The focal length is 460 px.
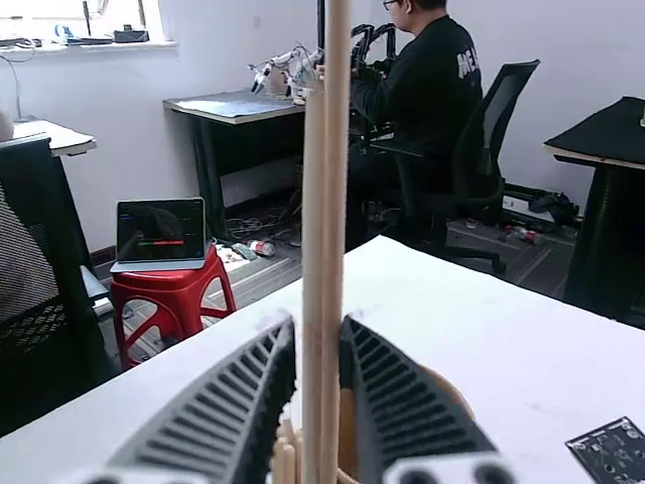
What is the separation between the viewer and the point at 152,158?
6.820 ft

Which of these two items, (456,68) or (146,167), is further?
(146,167)

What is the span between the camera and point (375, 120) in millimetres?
1454

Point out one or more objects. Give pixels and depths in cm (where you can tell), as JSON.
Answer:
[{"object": "white wall", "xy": [231, 51], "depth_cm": 220.5}, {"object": "dark-legged desk", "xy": [237, 106]}, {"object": "open laptop", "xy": [160, 233]}, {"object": "red stool", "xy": [166, 292]}, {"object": "black office chair", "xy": [498, 120]}, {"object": "grey floor", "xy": [277, 264]}]

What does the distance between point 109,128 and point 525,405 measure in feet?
6.26

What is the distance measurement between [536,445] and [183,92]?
2054 millimetres

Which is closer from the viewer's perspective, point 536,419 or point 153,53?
point 536,419

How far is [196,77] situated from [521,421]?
2062 mm

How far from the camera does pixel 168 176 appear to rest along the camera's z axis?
2.16 m

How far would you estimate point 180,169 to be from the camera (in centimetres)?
219.5

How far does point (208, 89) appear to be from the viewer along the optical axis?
2.18 m

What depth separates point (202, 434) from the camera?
0.294 ft

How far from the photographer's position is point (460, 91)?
1.39 m

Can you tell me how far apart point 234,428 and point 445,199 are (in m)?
1.51

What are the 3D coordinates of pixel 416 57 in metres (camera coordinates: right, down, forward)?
(0.305, -0.537, 1.373)

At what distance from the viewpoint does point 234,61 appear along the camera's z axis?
223.1 centimetres

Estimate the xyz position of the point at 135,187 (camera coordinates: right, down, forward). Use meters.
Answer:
(-0.805, -0.227, 2.063)

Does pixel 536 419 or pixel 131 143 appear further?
pixel 131 143
